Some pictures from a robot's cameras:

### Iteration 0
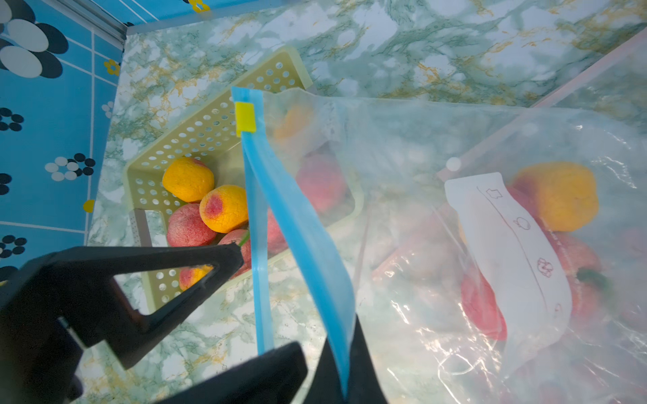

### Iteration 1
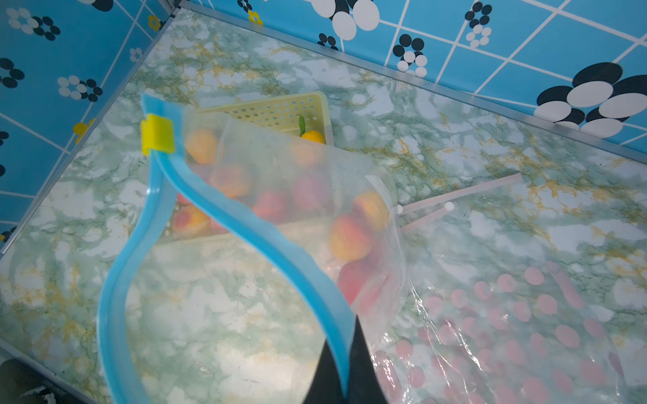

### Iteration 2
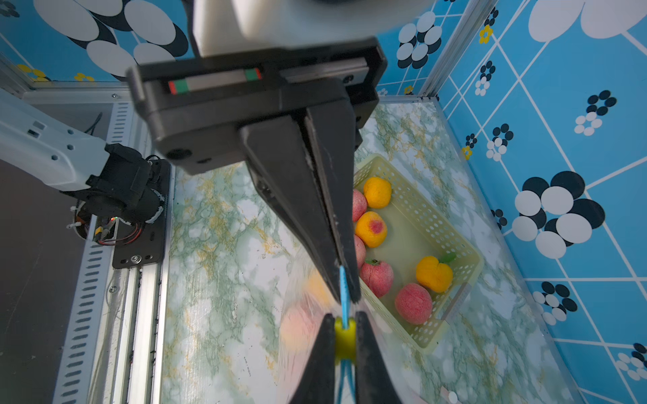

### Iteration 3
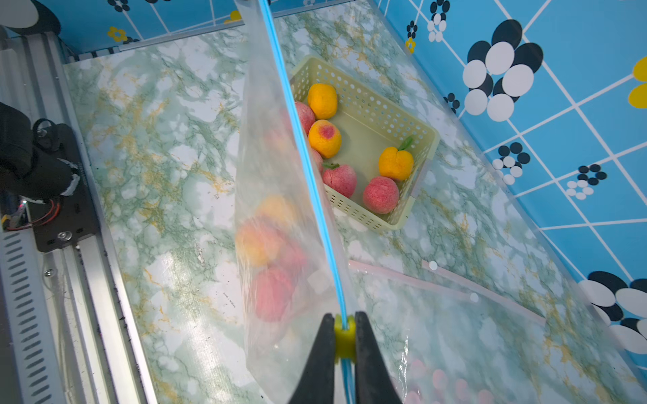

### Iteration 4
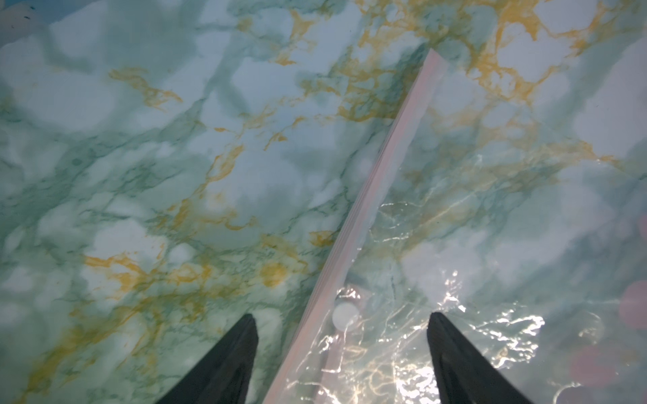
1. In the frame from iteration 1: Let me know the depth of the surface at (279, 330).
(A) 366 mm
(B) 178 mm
A
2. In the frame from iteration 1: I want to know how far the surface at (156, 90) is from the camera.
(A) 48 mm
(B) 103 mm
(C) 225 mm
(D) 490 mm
D
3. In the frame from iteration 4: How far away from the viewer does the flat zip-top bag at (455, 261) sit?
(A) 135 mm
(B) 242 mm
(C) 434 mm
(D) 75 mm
A
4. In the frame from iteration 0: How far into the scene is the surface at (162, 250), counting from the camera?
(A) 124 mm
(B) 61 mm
A
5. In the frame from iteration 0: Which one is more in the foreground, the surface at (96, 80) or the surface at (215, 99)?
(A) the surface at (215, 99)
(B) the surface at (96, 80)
A
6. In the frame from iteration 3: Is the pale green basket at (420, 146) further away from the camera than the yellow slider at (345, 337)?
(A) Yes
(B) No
A
